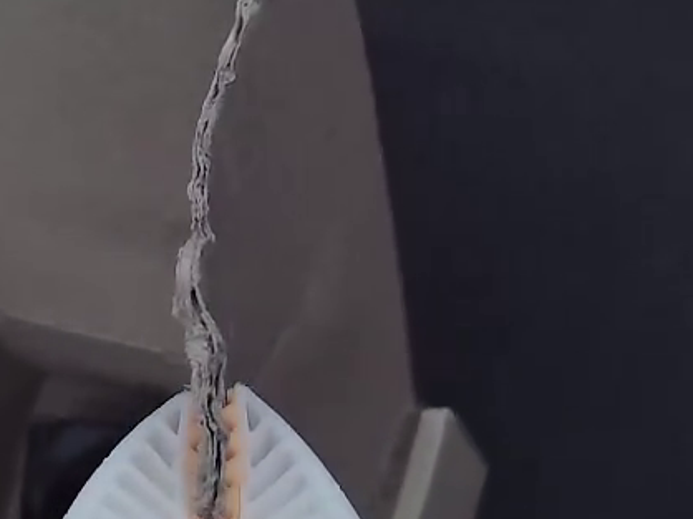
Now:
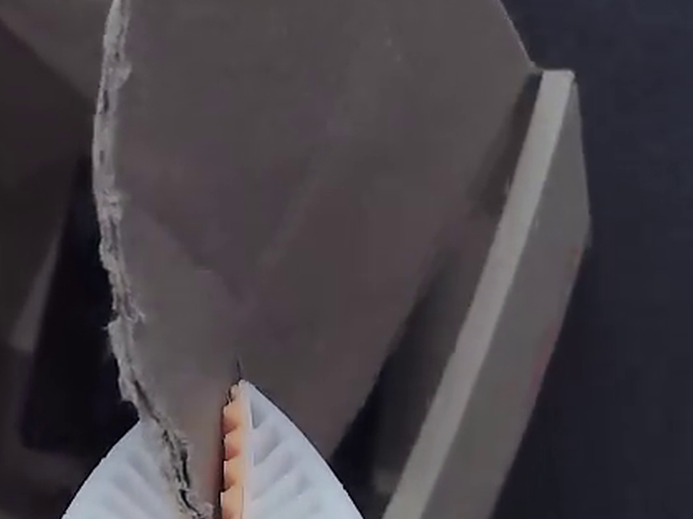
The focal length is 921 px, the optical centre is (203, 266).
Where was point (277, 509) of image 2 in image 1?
moved
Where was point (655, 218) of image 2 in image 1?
[553, 501]
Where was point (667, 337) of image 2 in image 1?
out of view
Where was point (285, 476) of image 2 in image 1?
moved
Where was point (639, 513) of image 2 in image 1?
out of view
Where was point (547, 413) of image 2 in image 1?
out of view
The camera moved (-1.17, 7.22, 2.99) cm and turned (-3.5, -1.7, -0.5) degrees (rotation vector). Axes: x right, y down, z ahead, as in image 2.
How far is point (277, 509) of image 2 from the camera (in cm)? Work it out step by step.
Match in image 1: it moved, so can't triangulate
Depth ≈ 11.8 cm
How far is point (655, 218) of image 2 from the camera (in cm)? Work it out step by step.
Match in image 1: (553, 501)
Lens distortion: too large to triangulate
Depth ≈ 22.8 cm
